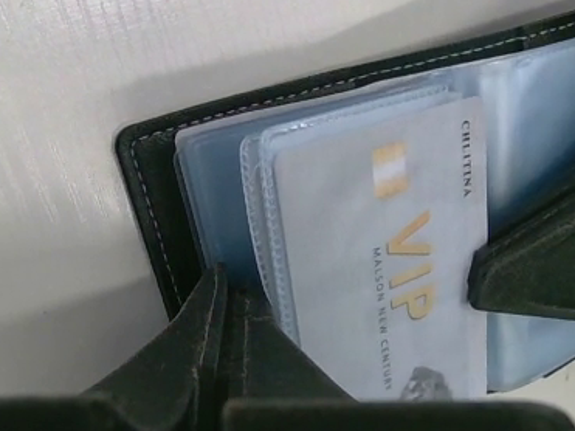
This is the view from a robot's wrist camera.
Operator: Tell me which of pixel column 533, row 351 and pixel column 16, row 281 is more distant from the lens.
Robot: pixel column 533, row 351
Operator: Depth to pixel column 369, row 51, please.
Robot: 6.4 in
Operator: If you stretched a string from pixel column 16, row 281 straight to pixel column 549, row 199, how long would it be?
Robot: 4.9 in
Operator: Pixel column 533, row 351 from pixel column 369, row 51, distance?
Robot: 3.7 in
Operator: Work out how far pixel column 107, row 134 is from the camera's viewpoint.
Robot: 5.2 in
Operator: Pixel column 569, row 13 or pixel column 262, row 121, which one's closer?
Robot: pixel column 262, row 121
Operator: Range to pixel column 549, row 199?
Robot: 5.9 in
